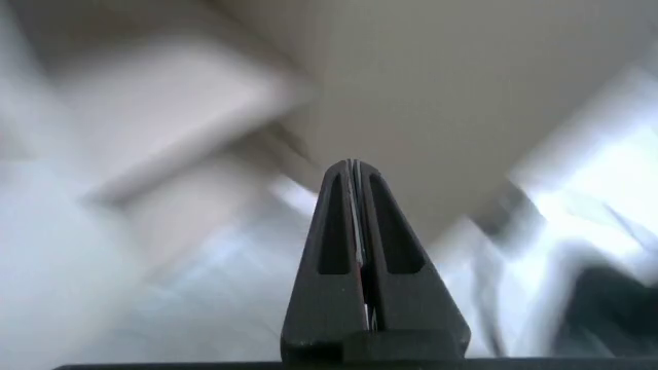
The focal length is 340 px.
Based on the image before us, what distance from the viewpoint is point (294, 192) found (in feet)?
2.908

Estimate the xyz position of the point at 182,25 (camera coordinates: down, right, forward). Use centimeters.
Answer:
(-29.3, -26.0, 59.8)

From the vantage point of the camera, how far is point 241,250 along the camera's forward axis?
2.552ft

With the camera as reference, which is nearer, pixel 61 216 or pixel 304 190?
pixel 61 216

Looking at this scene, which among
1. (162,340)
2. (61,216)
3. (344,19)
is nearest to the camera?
(61,216)

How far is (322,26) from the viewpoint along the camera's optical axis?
1.649ft

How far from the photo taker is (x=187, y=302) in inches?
27.62

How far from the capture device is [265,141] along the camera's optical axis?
2.575 feet

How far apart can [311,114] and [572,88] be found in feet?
1.322

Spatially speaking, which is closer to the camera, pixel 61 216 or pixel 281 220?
pixel 61 216

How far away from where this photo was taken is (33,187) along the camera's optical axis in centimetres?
29.5

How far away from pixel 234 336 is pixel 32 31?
64.3cm

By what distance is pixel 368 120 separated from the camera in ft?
1.857

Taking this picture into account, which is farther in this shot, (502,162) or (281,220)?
(281,220)

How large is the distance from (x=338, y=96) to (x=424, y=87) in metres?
0.152

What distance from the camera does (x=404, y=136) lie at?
547mm

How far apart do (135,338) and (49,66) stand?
19.71 inches

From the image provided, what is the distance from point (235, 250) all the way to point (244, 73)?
0.406 metres

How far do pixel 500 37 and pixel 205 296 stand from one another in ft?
2.305

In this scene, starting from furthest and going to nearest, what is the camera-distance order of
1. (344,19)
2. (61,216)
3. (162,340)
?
(162,340)
(344,19)
(61,216)

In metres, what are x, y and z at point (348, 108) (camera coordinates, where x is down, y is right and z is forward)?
(-0.136, 0.036, 0.573)

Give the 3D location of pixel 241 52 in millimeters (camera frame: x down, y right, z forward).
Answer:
(-236, -151, 583)

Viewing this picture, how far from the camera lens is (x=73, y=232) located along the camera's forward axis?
37.5 centimetres
